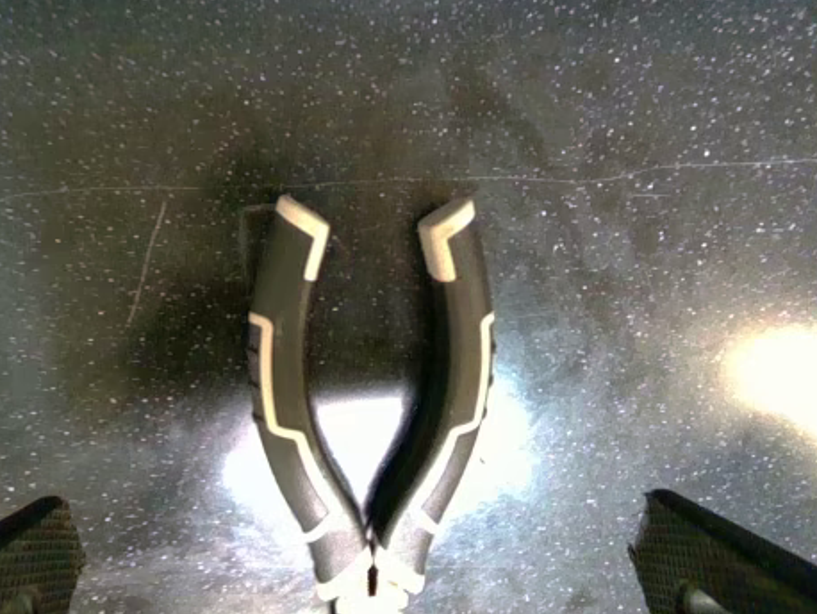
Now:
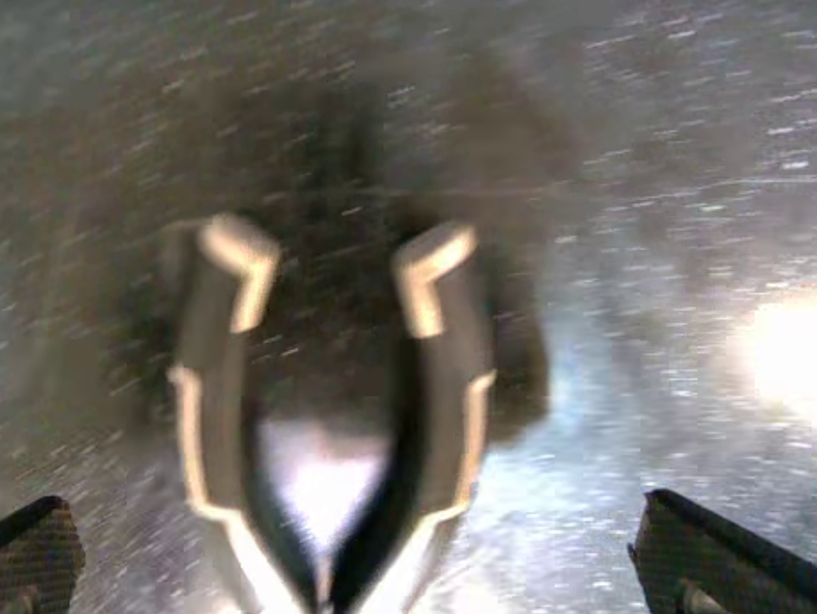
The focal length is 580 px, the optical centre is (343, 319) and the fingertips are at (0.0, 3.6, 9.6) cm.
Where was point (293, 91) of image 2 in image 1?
[336, 106]
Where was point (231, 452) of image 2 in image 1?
[297, 381]
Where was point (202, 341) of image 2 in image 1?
[277, 289]
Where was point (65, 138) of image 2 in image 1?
[164, 141]
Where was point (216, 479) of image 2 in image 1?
[284, 406]
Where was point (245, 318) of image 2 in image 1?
[311, 271]
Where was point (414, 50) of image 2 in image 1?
[425, 74]
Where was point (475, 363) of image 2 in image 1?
[483, 305]
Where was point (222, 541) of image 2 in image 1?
[288, 458]
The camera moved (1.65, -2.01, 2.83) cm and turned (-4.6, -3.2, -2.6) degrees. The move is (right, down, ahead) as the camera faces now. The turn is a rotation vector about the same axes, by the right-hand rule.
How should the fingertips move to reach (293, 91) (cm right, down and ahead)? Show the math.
Same point in image 1: (336, 106)
Lens distortion: small
Corrected for the turn = (336, 106) rotated by (4.6, 3.2, 2.6) degrees = (380, 52)
Shift in x = 380 - 293 = 87 px
Pixels from centre = 380 - 343 = 37 px
Depth = (focal length * move right - pixels from centre * move ahead) / shift = (580 * 1.65 - 37 * 2.83) / 87 = (957 - 104.71) / 87 = 852.29 / 87 = 9.8 cm
Right of the camera = (x - centre x) * depth / focal length = (293 - 343) * 9.8 / 580 = -0.8 cm
Down from the camera = (y - centre y) * depth / focal length = (91 - 319) * 9.8 / 580 = -3.9 cm
From the fingertips = (right, down, depth) - fingertips = (-0.8, -3.9, 9.8) - (0.0, 3.6, 9.6) = (-0.8, -7.5, 0.2) cm
Would closing now pinch that exact spot? no
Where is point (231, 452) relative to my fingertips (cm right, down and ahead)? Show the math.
Same point in image 1: (297, 381)
Lens distortion: small
Corrected for the turn = (297, 381) rotated by (4.6, 3.2, 2.6) degrees = (328, 333)
Shift in y = 333 - 452 = -119 px
Pixels from centre = 333 - 319 = 14 px
Depth = (focal length * move down - pixels from centre * move ahead) / shift = (580 * (-2.01) - 14 * 2.83) / (-119) = (-1165.8 - 39.62) / (-119) = -1205.42 / (-119) = 10.1 cm
Right of the camera = (x - centre x) * depth / focal length = (231 - 343) * 10.1 / 580 = -2.0 cm
Down from the camera = (y - centre y) * depth / focal length = (452 - 319) * 10.1 / 580 = 2.3 cm
From the fingertips = (right, down, depth) - fingertips = (-2.0, 2.3, 10.1) - (0.0, 3.6, 9.6) = (-2.0, -1.3, 0.5) cm
Would closing now pinch that exact spot? maybe
